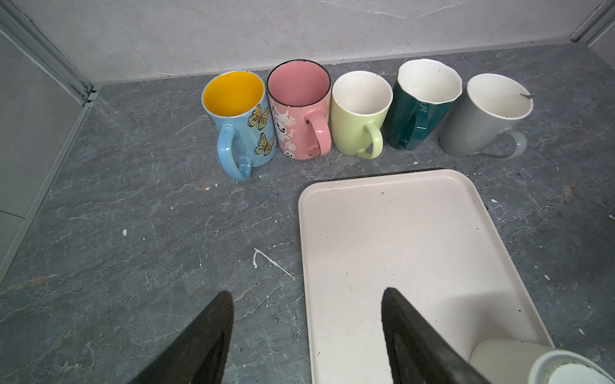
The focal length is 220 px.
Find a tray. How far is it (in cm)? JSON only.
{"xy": [404, 231], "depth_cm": 31.0}
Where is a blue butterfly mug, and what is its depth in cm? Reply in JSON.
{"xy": [233, 98], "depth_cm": 32.3}
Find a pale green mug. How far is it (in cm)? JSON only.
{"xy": [362, 91], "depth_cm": 33.0}
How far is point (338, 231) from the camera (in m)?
0.312
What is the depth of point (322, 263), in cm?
29.2
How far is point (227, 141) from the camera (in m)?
0.264
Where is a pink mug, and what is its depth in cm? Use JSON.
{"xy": [298, 80], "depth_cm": 32.0}
